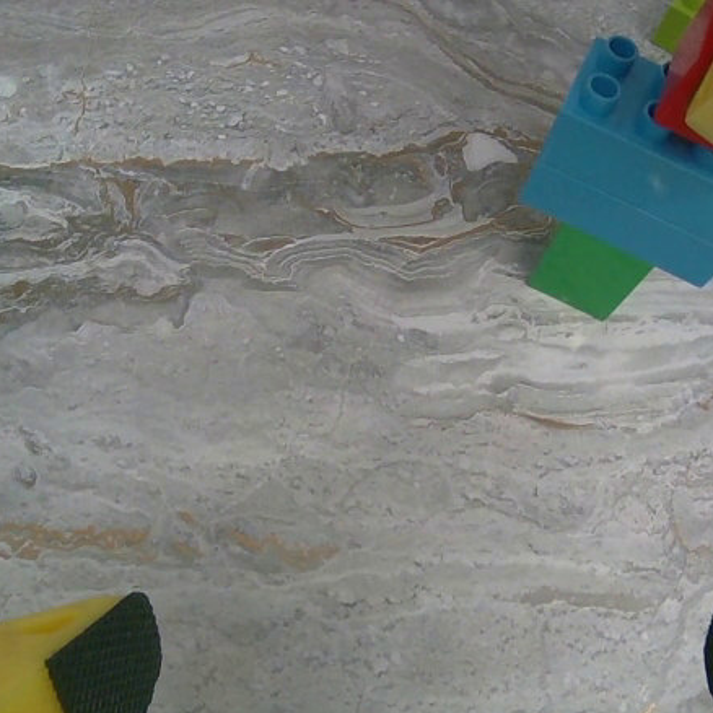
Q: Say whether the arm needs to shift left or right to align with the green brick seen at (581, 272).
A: Right.
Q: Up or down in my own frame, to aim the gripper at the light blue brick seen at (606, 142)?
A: Up.
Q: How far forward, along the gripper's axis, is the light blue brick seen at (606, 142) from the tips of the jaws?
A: Approximately 0.108 m.
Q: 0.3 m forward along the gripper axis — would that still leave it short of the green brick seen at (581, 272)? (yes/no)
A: No.
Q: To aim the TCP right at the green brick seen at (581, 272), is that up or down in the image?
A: Up.
